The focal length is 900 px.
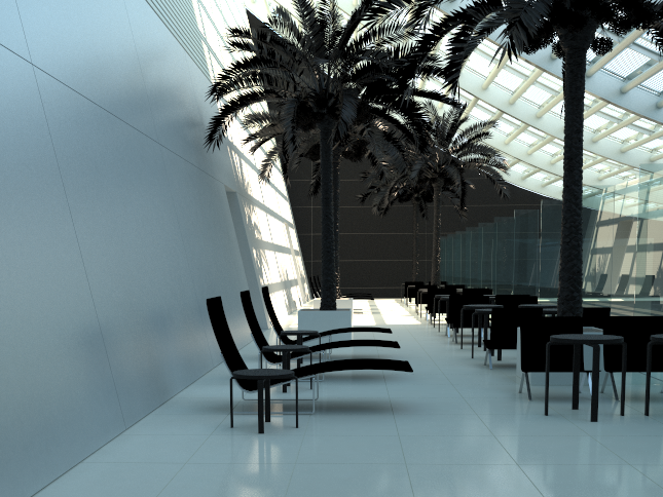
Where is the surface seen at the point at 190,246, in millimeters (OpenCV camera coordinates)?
(-2102, -9, 13485)

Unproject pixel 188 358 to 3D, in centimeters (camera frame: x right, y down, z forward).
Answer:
(-183, 141, 1134)

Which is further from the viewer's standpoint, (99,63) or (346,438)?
(99,63)

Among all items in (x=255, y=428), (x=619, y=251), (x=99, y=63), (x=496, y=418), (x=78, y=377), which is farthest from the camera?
(x=619, y=251)

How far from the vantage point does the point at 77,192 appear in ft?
27.4

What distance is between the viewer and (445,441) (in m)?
7.38

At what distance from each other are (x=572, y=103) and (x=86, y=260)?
647 centimetres

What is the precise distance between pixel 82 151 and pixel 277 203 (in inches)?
970

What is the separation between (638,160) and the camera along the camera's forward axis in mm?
29057

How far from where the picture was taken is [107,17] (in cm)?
1164

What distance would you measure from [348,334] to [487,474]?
34.7 ft

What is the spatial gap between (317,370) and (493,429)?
6.46 feet

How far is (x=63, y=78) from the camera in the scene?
8872 mm

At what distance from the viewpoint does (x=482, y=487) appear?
228 inches

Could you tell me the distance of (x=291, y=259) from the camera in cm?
3431

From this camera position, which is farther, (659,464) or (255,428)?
(255,428)

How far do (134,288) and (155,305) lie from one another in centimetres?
82

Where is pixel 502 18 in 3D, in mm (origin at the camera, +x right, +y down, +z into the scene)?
(2310, -3065, 12804)

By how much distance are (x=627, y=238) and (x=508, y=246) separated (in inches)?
365

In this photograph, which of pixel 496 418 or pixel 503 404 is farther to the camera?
pixel 503 404

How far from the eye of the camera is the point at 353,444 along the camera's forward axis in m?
7.26

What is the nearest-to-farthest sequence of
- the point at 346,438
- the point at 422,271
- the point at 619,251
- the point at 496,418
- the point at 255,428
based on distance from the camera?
1. the point at 346,438
2. the point at 255,428
3. the point at 496,418
4. the point at 619,251
5. the point at 422,271

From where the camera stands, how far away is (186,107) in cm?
1655
